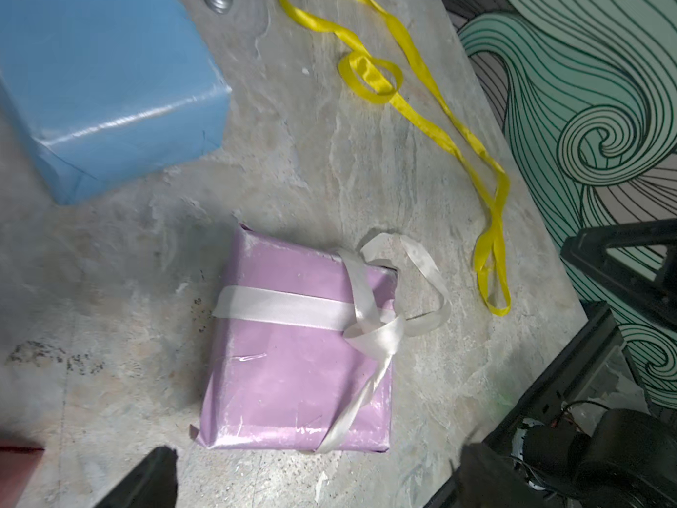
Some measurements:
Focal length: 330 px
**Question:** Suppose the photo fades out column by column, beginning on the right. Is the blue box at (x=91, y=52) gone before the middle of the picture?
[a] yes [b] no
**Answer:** b

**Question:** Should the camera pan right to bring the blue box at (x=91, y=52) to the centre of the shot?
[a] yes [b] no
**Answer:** b

